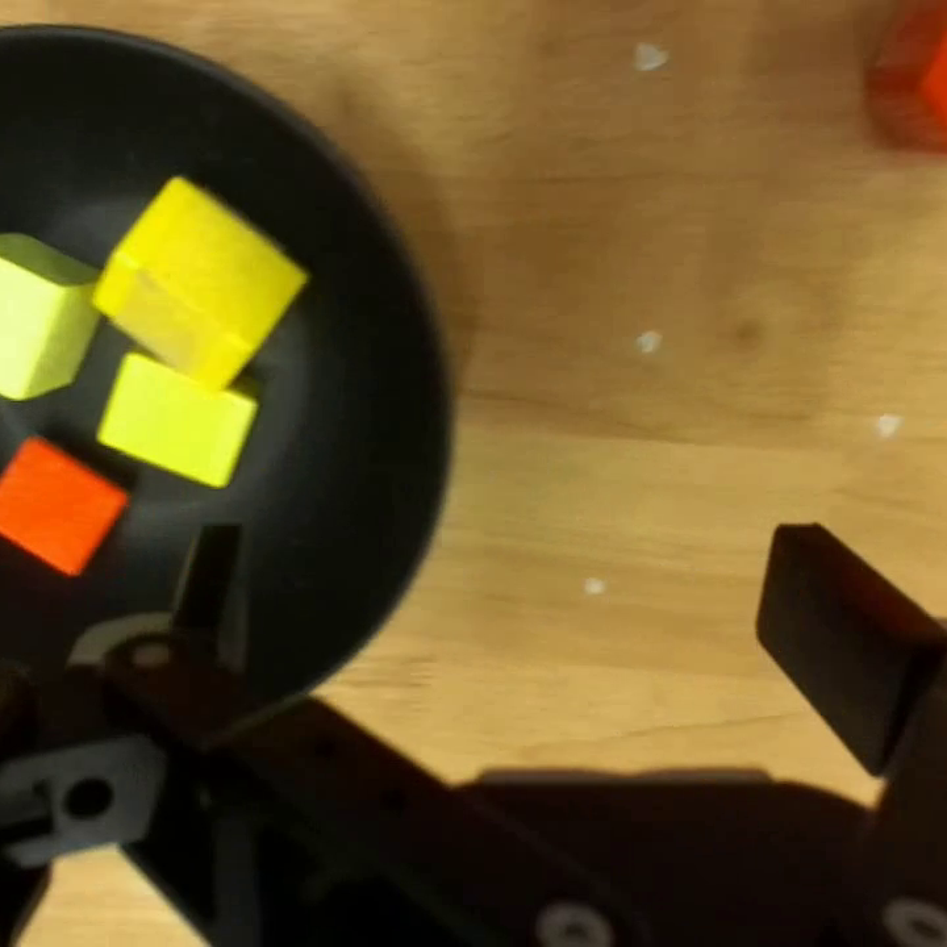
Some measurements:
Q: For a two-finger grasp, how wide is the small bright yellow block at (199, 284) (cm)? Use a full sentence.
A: The true width of the small bright yellow block at (199, 284) is 4.0cm.
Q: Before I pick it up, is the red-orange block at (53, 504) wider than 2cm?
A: yes
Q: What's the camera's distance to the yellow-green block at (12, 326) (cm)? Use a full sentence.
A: The z-distance from the camera to the yellow-green block at (12, 326) is 24.5cm.
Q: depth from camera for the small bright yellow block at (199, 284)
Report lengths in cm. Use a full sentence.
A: The small bright yellow block at (199, 284) lies at roughly 23.1cm from the camera.
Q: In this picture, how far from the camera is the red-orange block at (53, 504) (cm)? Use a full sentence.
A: The camera is separated from the red-orange block at (53, 504) by 27.5cm.
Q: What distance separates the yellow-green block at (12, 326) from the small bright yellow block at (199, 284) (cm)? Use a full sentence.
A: In the real scene, the yellow-green block at (12, 326) and the small bright yellow block at (199, 284) are separated by 5.2cm, point to point.
